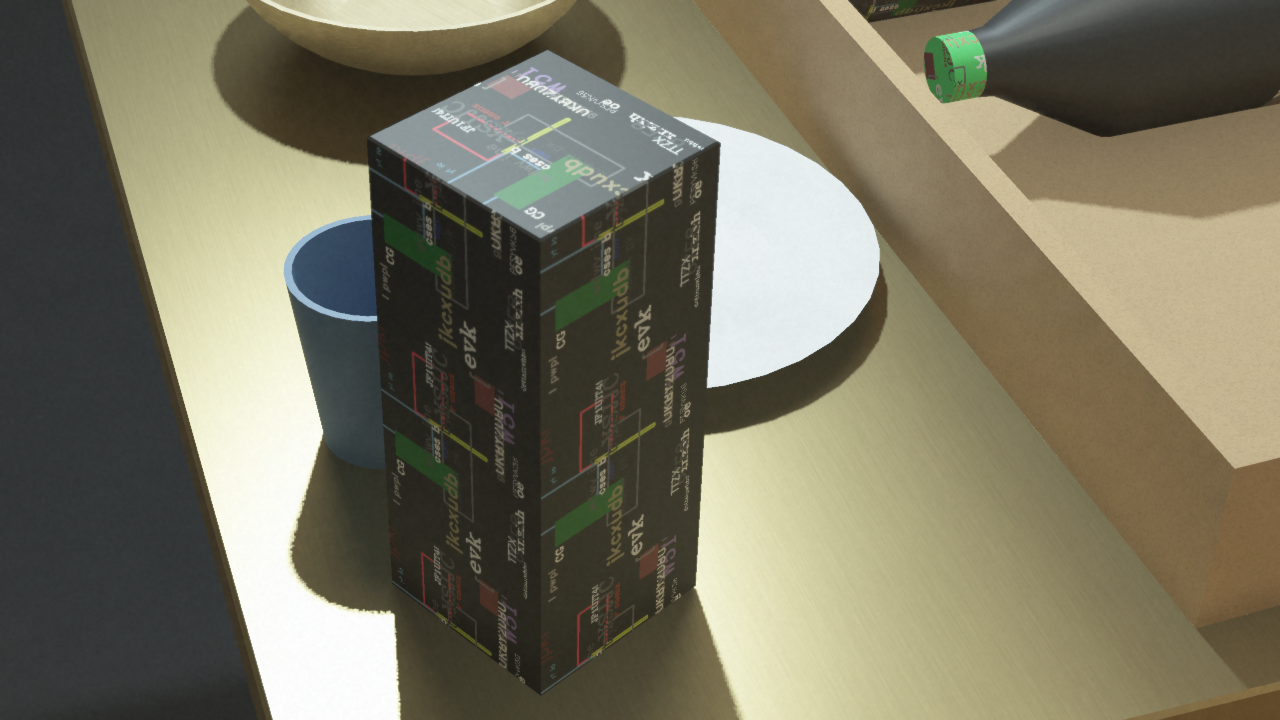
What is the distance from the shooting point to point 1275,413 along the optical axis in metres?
0.90

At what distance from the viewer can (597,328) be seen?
2.289 ft

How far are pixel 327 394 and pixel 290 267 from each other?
0.163 feet

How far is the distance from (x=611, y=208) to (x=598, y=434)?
0.09 metres

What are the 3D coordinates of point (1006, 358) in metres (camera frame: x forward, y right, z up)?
(0.905, 0.146, 0.001)

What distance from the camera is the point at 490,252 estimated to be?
677 mm

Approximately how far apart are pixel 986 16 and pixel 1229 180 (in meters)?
0.17

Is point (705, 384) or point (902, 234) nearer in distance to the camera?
point (705, 384)

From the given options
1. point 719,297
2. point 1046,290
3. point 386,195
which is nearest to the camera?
point 386,195

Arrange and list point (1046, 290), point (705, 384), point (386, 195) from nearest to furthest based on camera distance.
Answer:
1. point (386, 195)
2. point (705, 384)
3. point (1046, 290)

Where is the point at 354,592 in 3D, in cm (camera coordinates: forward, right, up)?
(81.1, -10.2, -8.3)

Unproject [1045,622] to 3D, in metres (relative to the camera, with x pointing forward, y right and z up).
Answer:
(0.808, 0.144, -0.093)

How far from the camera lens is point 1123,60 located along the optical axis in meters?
1.00

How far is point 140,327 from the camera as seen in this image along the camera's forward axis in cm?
235.0

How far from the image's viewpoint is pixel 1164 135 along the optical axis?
1.06 meters

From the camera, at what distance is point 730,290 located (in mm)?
954

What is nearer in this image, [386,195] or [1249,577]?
[386,195]

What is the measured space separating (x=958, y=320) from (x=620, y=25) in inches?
11.17

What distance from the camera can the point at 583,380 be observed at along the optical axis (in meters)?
0.70

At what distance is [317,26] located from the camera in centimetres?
102.8

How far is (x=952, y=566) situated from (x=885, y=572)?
0.082 ft

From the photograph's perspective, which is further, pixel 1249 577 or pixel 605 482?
pixel 1249 577

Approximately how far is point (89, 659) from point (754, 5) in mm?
1128
